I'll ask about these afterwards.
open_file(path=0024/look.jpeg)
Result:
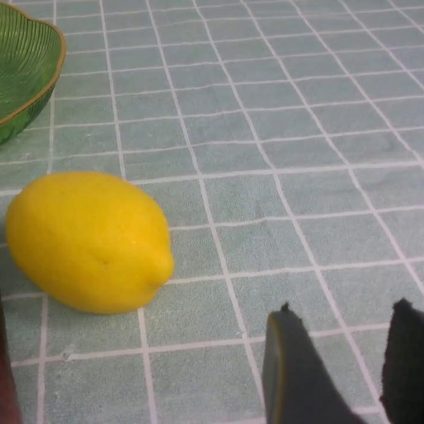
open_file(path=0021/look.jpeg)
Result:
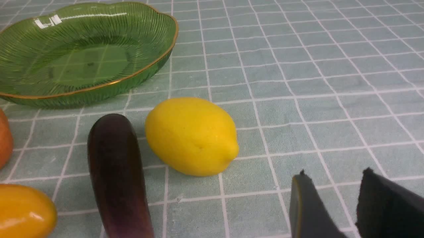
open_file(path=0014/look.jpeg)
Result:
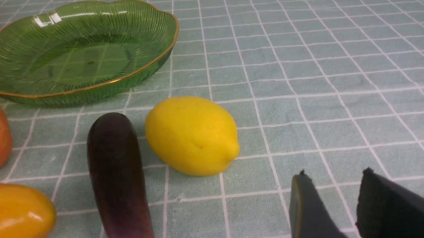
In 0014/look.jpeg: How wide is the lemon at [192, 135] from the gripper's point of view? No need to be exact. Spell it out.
eight centimetres

